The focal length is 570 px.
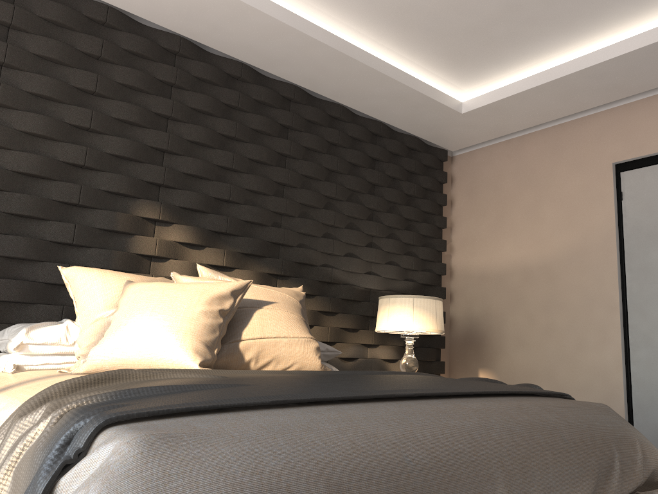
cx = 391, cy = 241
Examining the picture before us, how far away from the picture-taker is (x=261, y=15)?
3.07 metres

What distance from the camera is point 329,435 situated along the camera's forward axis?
1147 millimetres

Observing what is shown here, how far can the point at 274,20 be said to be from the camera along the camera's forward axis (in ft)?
10.2

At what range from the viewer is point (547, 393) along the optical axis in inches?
80.8

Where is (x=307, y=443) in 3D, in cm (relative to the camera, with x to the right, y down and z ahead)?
(-16, 39, 109)

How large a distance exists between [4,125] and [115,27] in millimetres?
799

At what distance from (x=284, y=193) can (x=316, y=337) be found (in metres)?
0.97

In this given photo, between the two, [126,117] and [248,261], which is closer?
[126,117]

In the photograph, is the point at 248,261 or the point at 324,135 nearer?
the point at 248,261

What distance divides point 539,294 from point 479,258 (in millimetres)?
654

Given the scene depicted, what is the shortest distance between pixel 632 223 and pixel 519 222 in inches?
34.5

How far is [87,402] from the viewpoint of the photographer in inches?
47.3

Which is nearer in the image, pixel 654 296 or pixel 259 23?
pixel 259 23

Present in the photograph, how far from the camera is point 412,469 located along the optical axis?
1.18 m

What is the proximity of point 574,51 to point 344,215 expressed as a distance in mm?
1870

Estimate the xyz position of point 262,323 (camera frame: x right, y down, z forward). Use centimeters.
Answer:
(-52, 33, 227)

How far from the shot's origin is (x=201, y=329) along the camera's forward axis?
199 cm

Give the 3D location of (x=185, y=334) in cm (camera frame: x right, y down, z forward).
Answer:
(-71, 32, 194)

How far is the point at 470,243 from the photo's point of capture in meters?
4.77

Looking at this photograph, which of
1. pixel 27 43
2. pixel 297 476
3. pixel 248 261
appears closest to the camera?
pixel 297 476

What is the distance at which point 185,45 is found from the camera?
3295 millimetres

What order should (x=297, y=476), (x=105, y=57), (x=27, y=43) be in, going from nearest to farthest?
(x=297, y=476)
(x=27, y=43)
(x=105, y=57)

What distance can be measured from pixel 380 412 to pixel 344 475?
0.28 metres
